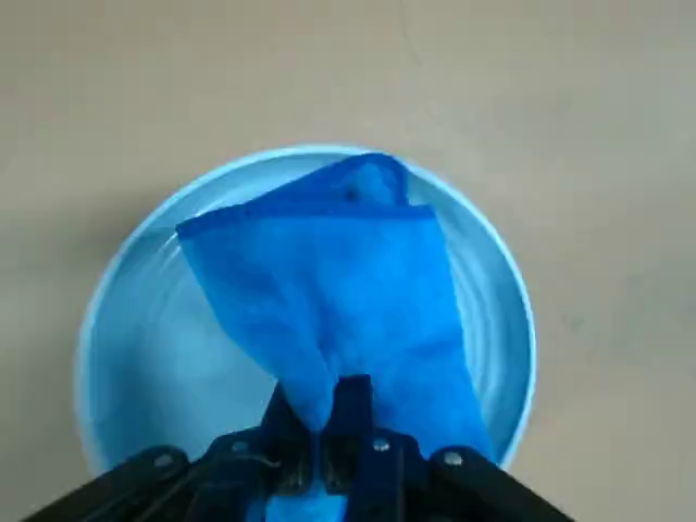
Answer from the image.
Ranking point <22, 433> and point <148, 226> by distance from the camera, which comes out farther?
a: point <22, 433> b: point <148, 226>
a: point <22, 433>
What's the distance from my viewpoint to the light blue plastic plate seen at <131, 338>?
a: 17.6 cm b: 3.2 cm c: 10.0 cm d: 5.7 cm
a: 17.6 cm
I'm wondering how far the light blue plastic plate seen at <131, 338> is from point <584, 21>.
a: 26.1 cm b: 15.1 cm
a: 26.1 cm
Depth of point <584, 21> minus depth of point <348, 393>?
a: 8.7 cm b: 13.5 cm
a: 8.7 cm
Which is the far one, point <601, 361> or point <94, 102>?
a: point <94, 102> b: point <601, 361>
b: point <601, 361>
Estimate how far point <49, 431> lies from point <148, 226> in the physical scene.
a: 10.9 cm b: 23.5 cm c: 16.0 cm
a: 10.9 cm
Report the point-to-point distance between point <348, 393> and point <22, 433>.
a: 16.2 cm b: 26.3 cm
a: 16.2 cm
